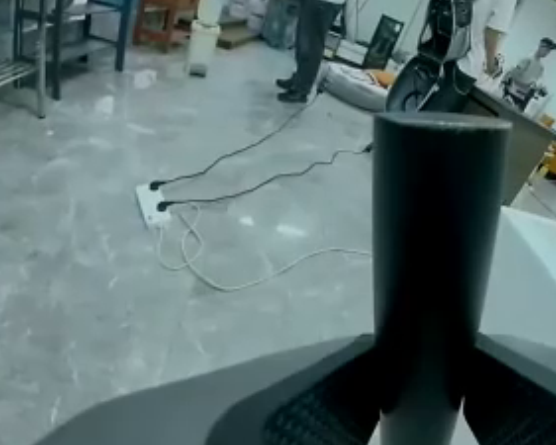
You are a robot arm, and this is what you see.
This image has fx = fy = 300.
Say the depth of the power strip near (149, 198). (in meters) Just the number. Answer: 1.25
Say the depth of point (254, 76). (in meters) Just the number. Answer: 2.82
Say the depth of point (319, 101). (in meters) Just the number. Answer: 2.71
